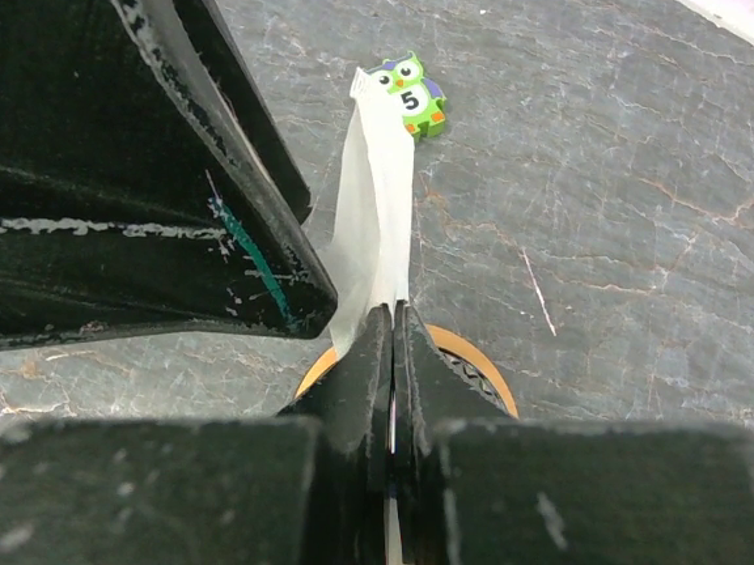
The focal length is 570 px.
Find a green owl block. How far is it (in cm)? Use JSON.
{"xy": [401, 75], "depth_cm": 44.4}
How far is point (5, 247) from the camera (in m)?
0.087
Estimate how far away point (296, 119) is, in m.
0.447
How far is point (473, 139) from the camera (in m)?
0.452
